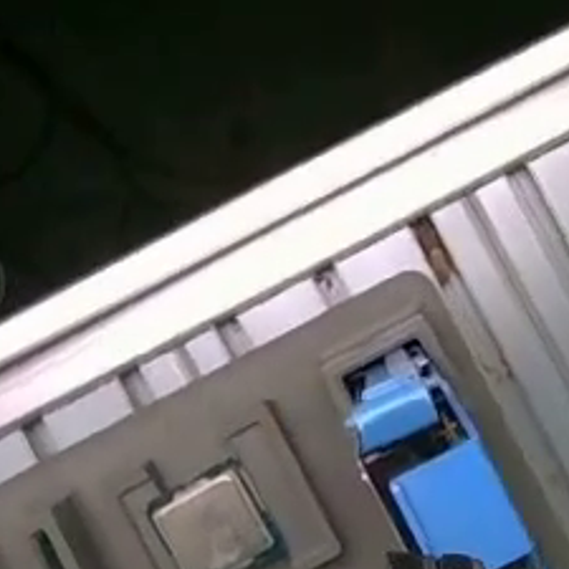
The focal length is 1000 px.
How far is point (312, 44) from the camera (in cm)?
121.4
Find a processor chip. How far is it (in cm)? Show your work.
Pixel: (216, 532)
Edges: (171, 552), (258, 506)
Size in pixels = √((258 − 171)² + (552 − 506)²) = 98 px
Physical size ≈ 3.4 cm
Distance from the camera = focal length × physical size / size in pixels = 1000 × 3.4 / 98 = 34.7 cm
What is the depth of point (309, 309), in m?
0.364
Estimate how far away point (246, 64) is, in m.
1.212
